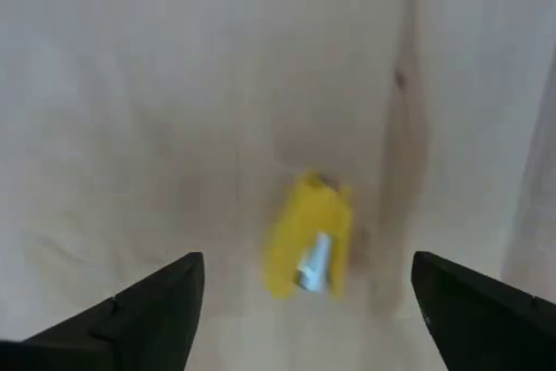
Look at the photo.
Straight-line range from the fingertips to the small yellow stapler remover: 0.9 centimeters.
